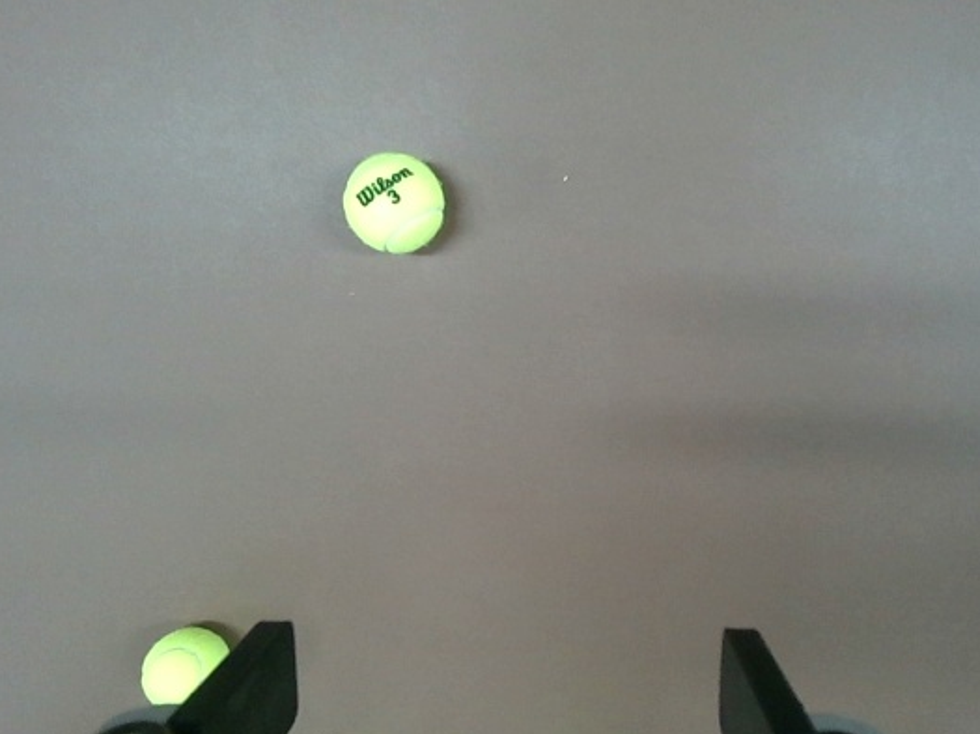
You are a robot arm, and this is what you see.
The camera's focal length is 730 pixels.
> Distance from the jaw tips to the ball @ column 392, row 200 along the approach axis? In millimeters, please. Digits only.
333
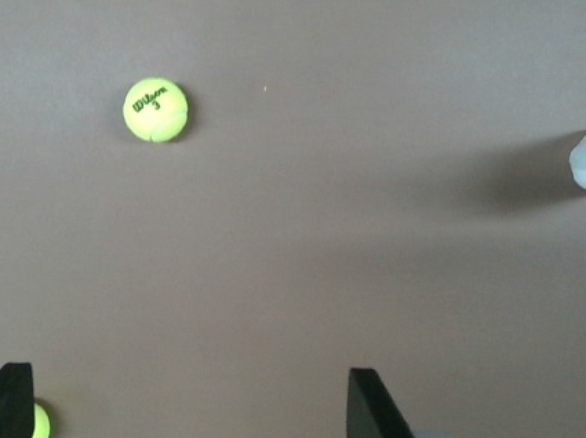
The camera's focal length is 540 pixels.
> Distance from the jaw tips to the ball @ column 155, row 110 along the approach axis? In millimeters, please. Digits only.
404
